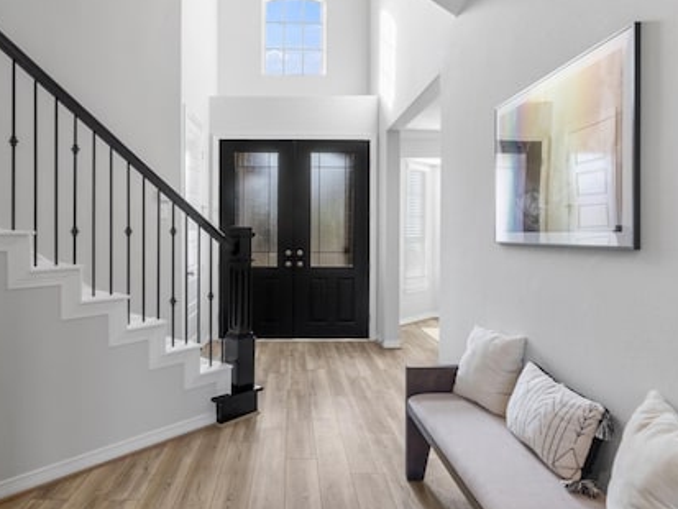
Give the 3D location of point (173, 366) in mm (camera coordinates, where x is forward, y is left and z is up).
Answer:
(3290, 1038, -697)

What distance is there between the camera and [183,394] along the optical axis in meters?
3.35

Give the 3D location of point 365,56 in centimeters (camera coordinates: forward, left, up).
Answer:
(709, -33, 263)

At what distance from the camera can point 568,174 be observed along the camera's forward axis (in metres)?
2.09

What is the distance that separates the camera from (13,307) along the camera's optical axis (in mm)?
2495

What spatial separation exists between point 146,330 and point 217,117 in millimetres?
3539

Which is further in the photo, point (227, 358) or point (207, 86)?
point (207, 86)

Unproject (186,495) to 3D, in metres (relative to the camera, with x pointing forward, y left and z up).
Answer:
(2.59, 0.75, -1.16)

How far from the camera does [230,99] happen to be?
236 inches

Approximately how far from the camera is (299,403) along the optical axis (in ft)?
13.2

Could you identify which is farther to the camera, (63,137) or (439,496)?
(63,137)

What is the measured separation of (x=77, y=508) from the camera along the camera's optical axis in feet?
7.97

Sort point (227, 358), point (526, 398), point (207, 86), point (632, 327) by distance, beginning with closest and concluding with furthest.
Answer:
point (632, 327)
point (526, 398)
point (227, 358)
point (207, 86)

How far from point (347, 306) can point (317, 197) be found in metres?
1.30

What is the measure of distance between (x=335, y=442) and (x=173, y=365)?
1.10 m

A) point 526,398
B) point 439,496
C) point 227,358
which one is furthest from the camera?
point 227,358

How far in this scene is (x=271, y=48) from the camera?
23.3ft

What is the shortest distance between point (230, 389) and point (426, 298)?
4744 mm

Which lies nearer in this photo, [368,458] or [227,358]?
[368,458]

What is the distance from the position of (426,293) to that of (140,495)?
5.85 m

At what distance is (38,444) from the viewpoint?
2.62 metres

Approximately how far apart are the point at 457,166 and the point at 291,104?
3.17 meters

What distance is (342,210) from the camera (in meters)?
6.26
